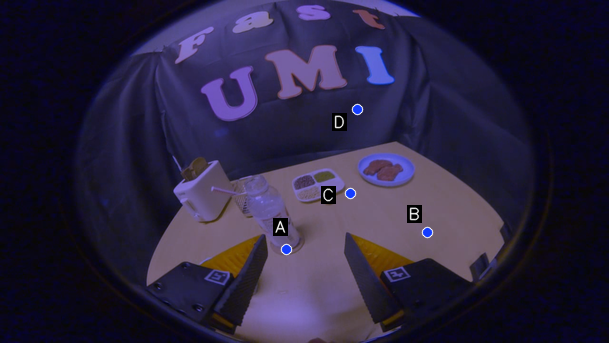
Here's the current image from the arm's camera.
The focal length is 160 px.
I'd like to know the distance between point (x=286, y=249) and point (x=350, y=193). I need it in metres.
0.247
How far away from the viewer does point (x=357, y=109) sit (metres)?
0.676
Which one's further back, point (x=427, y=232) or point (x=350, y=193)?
point (x=350, y=193)
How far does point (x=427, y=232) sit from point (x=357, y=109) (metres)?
0.674
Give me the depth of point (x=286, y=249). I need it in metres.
0.305
